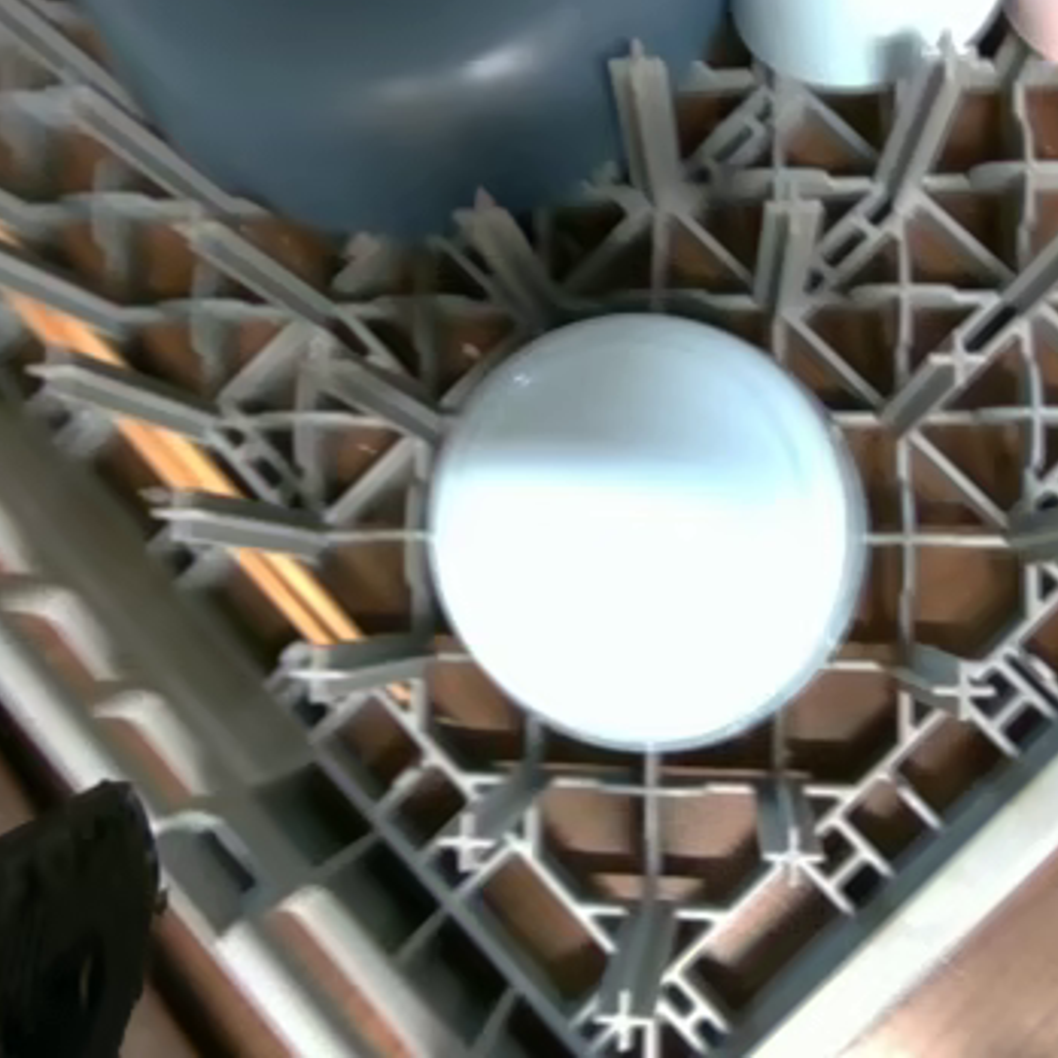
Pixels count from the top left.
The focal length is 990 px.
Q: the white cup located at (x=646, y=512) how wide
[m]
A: 0.105
